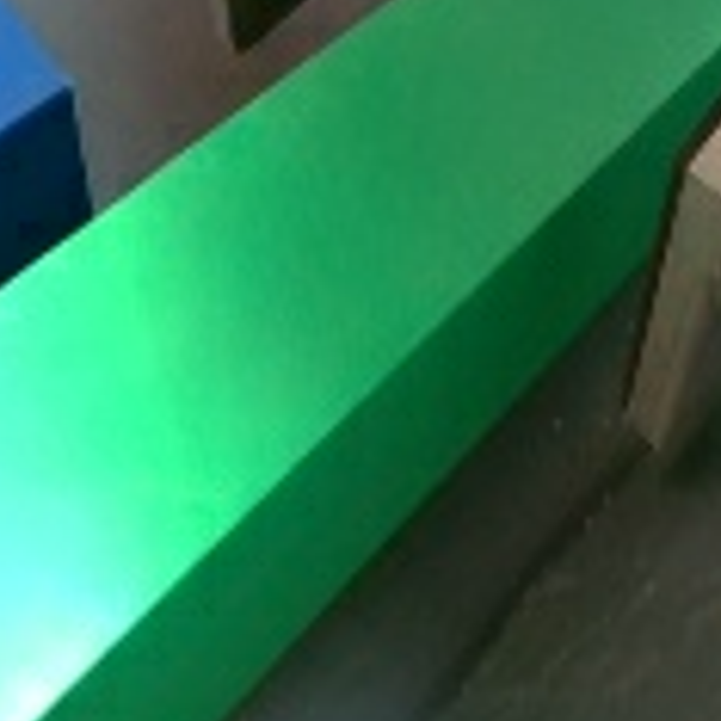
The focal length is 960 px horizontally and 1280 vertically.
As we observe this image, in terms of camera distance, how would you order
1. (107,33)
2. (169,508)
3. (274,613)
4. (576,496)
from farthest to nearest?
(107,33) → (576,496) → (274,613) → (169,508)

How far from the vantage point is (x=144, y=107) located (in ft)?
0.61

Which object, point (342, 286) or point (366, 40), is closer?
point (342, 286)

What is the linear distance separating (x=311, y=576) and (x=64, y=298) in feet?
0.14

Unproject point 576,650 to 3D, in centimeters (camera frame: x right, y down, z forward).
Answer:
(2.7, 2.7, 12.0)

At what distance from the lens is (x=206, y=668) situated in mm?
119

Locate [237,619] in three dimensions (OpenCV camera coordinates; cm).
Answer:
(-1.5, 2.4, 11.8)

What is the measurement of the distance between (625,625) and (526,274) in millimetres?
38

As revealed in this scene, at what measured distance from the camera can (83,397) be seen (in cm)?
11.1

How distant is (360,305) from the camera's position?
12.0 cm

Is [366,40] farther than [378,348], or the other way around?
[366,40]

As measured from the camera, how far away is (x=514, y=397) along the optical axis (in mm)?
159

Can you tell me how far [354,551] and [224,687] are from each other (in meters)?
0.02

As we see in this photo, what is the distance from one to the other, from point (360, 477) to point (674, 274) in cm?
4.5

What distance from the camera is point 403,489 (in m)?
0.14

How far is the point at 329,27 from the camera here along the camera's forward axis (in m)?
0.20

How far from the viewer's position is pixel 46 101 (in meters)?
0.13

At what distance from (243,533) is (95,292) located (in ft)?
0.10

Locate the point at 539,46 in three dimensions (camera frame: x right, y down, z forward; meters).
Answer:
(0.027, -0.036, 0.145)

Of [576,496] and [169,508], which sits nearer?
[169,508]

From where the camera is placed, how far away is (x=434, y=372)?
0.413 feet

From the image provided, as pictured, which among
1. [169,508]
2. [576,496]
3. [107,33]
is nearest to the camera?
[169,508]
